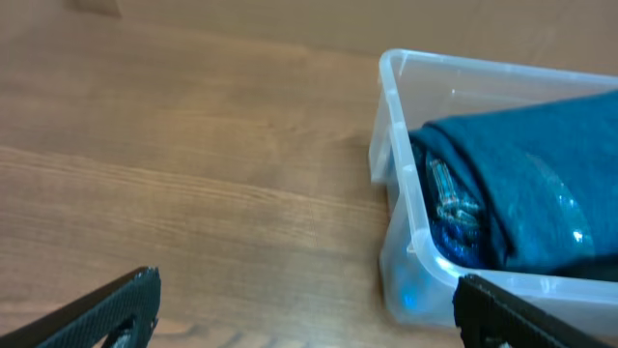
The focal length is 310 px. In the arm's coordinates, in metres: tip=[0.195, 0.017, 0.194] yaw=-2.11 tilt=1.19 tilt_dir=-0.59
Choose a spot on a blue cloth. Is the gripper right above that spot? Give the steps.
Blue cloth: pixel (528, 158)
Where the gripper would land: below the image
Error right in the image ≈ 0.199 m
Error up in the image ≈ 0.152 m
Image right, in the arm's axes = (cos(yaw), sin(yaw)) = (cos(-2.11), sin(-2.11)) = (-0.513, -0.858)
Image up, in the arm's axes = (-sin(yaw), cos(yaw)) = (0.858, -0.513)
Move = error right × image right + error up × image up = 0.199 × (-0.513, -0.858) + 0.152 × (0.858, -0.513) = (0.028, -0.249) m
New position = tip + move = (0.195, 0.017) + (0.028, -0.249) = (0.223, -0.232) m
Length of the move = √(0.028² + (-0.249)²) = 0.251 m
Lined up (within 0.02 m)? 0.251 ≥ 0.02, so no
